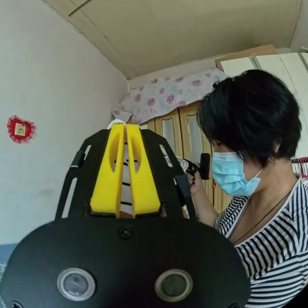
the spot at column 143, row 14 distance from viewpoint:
4.2 feet
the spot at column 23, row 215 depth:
3.4 feet
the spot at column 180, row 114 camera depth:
7.7 feet
